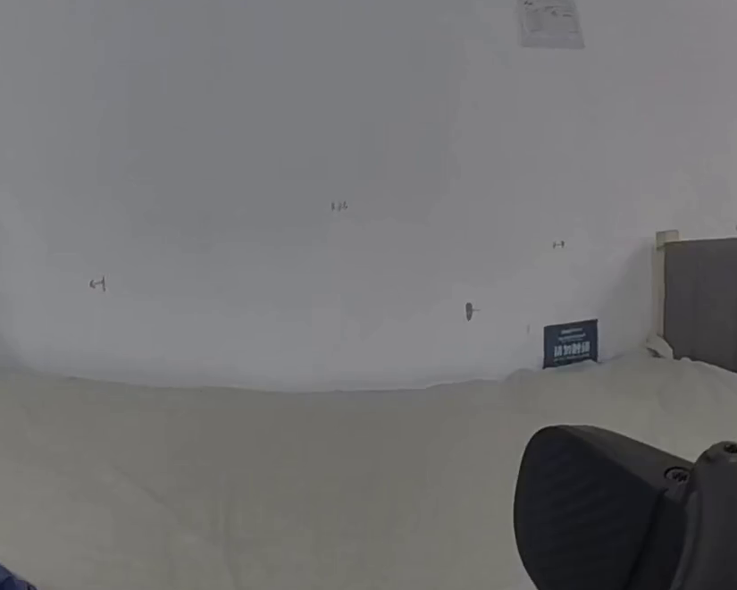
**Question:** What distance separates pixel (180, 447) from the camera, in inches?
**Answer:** 33in

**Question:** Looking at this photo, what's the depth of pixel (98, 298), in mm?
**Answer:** 1237mm

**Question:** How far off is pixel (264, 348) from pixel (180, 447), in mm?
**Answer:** 497mm

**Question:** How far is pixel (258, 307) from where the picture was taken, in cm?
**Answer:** 129cm

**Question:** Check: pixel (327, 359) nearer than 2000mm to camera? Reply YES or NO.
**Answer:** YES

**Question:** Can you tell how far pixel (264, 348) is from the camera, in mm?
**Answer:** 1303mm

